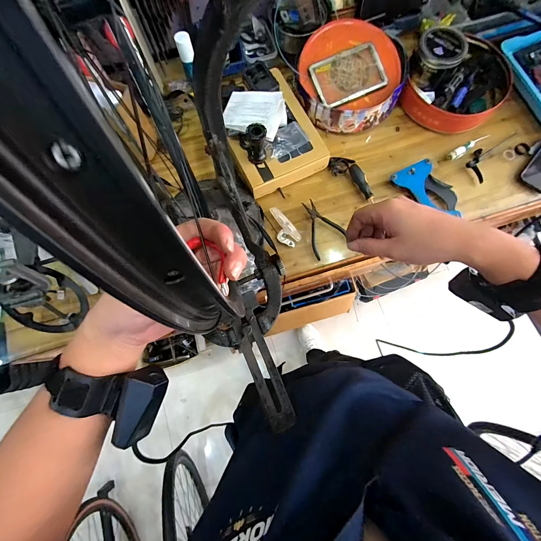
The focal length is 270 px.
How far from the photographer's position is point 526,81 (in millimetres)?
752

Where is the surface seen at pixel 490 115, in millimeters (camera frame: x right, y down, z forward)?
(612, -432, 760)

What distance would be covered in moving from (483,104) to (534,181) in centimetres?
25.4

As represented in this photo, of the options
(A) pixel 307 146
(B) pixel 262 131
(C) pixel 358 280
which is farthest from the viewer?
(C) pixel 358 280

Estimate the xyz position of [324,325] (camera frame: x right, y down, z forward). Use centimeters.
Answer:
(26.6, 27.0, 135.6)

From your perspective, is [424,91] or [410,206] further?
[424,91]

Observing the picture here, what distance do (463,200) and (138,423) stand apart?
2.835 feet

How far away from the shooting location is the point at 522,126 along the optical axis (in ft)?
2.531

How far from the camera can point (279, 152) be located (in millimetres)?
709

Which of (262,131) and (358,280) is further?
(358,280)

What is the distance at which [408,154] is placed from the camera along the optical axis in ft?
2.493

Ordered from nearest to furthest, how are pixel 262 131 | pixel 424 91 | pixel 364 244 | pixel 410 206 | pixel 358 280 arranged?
pixel 410 206
pixel 364 244
pixel 262 131
pixel 424 91
pixel 358 280

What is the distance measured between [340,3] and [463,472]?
1.039 meters

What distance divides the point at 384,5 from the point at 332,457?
3.724 feet

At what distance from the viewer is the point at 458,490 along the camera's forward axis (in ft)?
0.599

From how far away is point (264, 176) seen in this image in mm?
704

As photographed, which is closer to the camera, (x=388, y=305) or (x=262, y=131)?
(x=262, y=131)

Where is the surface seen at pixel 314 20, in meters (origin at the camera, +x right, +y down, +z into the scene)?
(0.121, -0.683, 0.747)

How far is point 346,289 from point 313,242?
292 mm

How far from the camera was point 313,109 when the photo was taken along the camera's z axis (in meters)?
0.724

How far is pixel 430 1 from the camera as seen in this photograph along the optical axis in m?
0.797

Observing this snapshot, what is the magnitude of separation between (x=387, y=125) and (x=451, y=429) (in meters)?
0.796

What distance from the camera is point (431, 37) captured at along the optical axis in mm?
724
